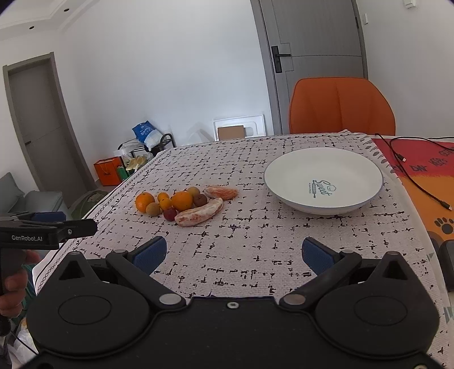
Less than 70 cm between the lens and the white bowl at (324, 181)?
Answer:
yes
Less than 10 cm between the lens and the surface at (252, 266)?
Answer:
no
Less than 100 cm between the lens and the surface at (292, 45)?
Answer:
no
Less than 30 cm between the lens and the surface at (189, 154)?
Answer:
no
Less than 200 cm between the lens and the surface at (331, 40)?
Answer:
yes
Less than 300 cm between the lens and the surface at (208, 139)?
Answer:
yes
